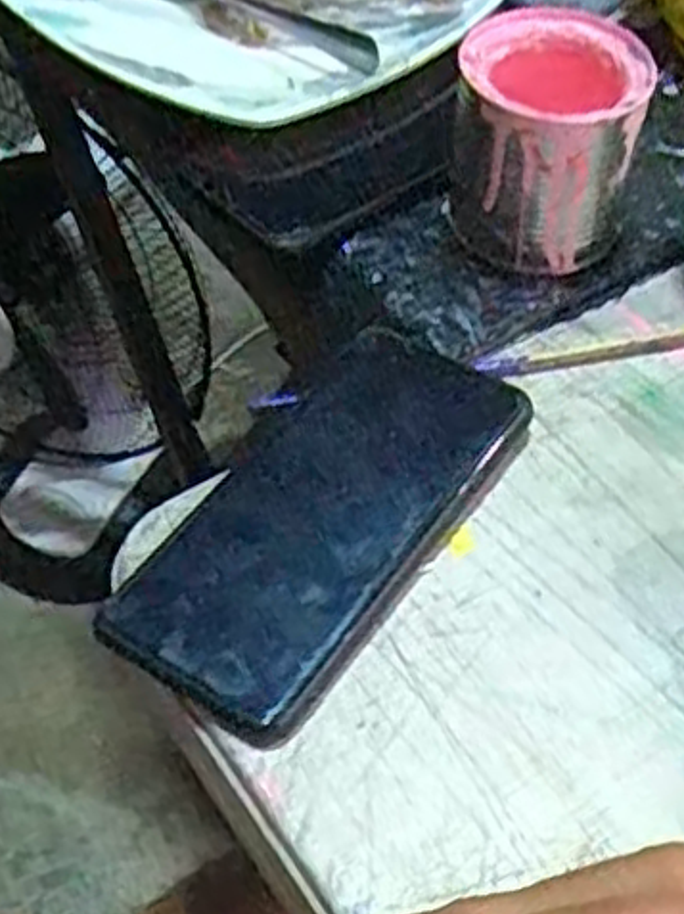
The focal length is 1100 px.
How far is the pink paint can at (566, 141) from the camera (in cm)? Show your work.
Edge pixels: (552, 6), (552, 277)
True span across the line of sight ≈ 10.6 cm
Apparent span = 277 - 6 = 271 px
Distance = focal length * true span / apparent span = 1100 * 10.6 / 271 = 43.0 cm
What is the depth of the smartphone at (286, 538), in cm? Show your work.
Edge pixels: (451, 359), (179, 698)
True span across the line of sight ≈ 14.9 cm
Apparent span = sqrt((451 - 179)^2 + (698 - 359)^2) = 435 px
Distance = focal length * true span / apparent span = 1100 * 14.9 / 435 = 37.7 cm
